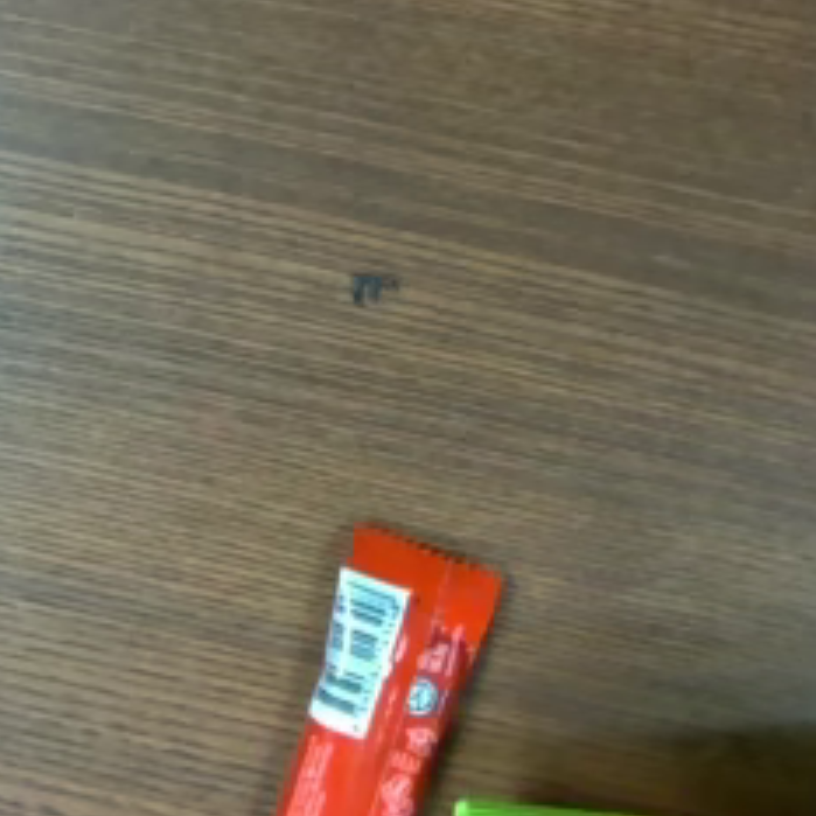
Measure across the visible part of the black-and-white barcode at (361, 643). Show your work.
True size ~ 3.2 cm
Edges: (342, 730), (375, 580)
Size in pixels = sqrt((375 - 342)**2 + (730 - 580)**2) = 154 px
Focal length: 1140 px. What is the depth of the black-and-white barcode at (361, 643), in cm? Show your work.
Depth = focal length * true size / size in pixels = 1140 * 3.2 / 154 = 23.7 cm
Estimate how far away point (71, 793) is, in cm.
25.4
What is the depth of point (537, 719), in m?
0.25
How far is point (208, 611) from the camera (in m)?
0.26
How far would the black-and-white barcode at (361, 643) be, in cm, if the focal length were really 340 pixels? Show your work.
Depth = focal length * true size / size in pixels = 340 * 3.2 / 154 = 7.1 cm
